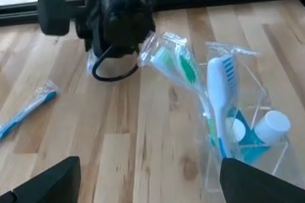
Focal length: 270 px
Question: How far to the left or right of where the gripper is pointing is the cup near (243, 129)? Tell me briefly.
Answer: Measured sideways from the fingers, the position of the cup near (243, 129) is 9.0 cm right.

